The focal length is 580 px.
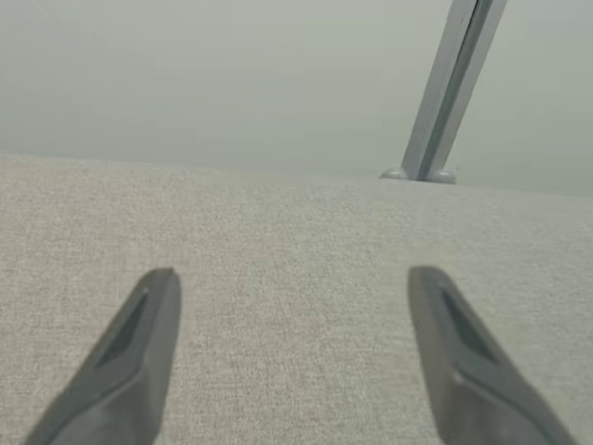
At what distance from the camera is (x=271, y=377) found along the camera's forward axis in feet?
0.72

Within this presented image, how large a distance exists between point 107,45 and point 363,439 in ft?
1.68

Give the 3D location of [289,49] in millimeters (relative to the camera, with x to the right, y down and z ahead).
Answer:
(-7, -186, 628)

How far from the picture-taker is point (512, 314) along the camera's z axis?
27.8 cm

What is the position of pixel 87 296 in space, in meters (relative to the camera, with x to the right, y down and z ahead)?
(-0.088, 0.031, 0.244)

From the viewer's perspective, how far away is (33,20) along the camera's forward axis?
56.5 cm

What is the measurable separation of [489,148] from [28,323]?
65.9 cm

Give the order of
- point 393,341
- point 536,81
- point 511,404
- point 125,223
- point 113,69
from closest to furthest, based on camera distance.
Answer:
point 511,404
point 393,341
point 125,223
point 113,69
point 536,81

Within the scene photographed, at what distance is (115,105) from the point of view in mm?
626

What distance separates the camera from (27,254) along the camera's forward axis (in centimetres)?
26.6

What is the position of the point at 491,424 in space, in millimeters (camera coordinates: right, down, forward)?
(25, 25, 71)

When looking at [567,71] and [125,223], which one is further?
[567,71]

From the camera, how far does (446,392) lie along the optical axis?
3.15 inches

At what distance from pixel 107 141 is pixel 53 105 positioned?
66mm

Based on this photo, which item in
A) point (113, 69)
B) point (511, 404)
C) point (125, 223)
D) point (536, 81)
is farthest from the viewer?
point (536, 81)

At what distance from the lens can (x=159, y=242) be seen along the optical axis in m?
0.29

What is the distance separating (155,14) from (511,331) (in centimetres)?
47.5

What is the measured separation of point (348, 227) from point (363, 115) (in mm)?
378

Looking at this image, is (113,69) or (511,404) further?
(113,69)

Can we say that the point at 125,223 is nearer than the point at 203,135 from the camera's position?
Yes

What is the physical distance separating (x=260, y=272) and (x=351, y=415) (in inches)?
3.58

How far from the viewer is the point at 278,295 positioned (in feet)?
0.87

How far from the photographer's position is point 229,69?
2.057 ft
